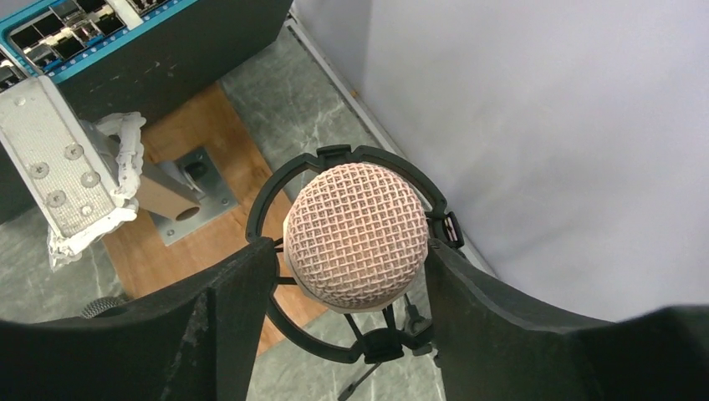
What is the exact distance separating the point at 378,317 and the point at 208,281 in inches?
14.77

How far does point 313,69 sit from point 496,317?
0.532 meters

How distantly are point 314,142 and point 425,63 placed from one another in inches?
7.83

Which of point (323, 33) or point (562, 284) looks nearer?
point (562, 284)

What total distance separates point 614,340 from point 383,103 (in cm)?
49.4

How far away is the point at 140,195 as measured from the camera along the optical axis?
309mm

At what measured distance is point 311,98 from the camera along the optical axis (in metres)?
0.530

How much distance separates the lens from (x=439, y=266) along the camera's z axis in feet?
0.380

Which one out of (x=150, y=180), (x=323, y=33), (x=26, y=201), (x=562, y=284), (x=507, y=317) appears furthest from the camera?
(x=323, y=33)

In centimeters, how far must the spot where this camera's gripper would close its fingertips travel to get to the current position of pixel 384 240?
3.6

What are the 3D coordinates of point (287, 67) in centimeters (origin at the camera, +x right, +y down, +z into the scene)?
(-11.1, -19.8, 54.4)

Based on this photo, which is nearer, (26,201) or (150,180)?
(150,180)

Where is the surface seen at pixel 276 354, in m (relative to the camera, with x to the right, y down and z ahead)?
(-0.100, 0.183, 0.425)

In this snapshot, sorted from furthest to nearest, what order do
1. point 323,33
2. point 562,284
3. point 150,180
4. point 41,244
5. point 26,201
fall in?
point 323,33 > point 41,244 > point 26,201 > point 562,284 > point 150,180

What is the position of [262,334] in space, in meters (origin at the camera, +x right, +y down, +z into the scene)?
(-0.114, 0.158, 0.419)

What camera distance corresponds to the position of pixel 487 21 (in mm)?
271

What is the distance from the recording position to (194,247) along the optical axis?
1.463 ft

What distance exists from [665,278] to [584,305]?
0.381ft

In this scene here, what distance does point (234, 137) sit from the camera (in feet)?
1.617

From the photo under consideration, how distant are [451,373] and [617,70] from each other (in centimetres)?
20.7

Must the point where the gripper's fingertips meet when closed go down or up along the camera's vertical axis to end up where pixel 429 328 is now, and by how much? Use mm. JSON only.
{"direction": "down", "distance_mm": 36}

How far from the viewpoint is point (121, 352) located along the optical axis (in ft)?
0.184

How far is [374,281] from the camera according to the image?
0.380 ft

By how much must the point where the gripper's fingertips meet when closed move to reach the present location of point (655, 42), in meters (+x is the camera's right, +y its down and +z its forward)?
(0.159, -0.100, 0.037)

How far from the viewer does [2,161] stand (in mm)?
275

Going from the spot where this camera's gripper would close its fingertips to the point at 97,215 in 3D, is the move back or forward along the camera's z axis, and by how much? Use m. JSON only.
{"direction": "forward", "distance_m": 0.050}

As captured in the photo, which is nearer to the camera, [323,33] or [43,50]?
[43,50]
